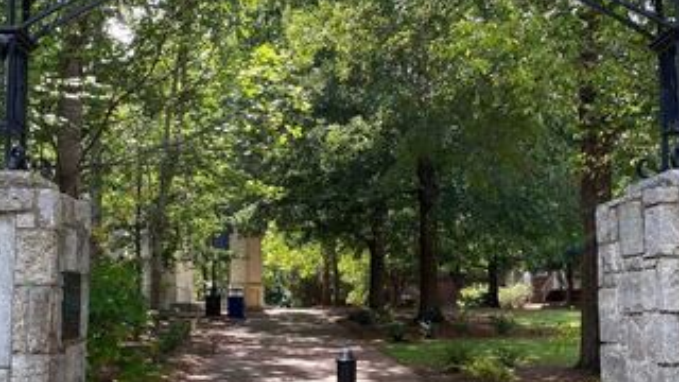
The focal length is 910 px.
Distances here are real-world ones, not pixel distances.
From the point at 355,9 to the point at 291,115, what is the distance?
4525 millimetres

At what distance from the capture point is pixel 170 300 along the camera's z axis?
32.8 m

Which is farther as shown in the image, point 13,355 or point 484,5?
point 484,5

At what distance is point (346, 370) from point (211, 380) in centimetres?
785

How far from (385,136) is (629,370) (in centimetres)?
1448

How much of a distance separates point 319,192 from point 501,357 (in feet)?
30.2

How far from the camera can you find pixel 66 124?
39.8 ft

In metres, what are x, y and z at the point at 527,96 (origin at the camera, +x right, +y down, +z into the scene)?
(2.39, -1.20, 11.64)

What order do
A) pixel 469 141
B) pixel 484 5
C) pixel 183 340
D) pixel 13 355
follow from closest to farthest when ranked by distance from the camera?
pixel 13 355, pixel 484 5, pixel 469 141, pixel 183 340

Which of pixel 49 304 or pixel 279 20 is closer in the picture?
pixel 49 304

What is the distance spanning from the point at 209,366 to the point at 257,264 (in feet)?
60.4

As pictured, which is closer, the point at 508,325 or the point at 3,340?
the point at 3,340

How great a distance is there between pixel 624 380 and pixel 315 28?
1174cm

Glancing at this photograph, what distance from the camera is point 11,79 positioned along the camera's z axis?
250 inches

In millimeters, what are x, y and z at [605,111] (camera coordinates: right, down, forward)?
(3321, -995, 11444)

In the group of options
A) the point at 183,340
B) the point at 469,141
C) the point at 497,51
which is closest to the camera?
the point at 497,51

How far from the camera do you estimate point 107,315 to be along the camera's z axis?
10.6 meters

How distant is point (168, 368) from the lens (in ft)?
49.3

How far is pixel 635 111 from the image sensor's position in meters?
10.7

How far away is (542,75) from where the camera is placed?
34.9 feet

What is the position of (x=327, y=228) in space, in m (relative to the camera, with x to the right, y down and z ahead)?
(-0.33, 1.02, 25.25)

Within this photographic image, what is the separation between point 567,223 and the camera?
22.0 metres

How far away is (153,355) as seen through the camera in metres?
15.2
